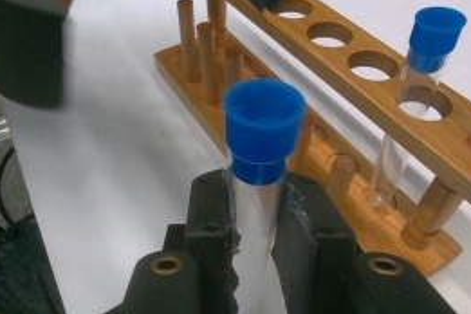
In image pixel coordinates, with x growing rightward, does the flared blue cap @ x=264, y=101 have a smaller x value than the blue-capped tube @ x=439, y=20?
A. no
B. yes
B.
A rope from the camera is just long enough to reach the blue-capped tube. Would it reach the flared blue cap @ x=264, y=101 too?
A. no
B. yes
B.
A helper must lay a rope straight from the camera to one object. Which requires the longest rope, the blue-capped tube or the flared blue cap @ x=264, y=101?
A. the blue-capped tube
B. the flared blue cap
A.
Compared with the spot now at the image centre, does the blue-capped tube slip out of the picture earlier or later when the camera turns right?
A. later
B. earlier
A.
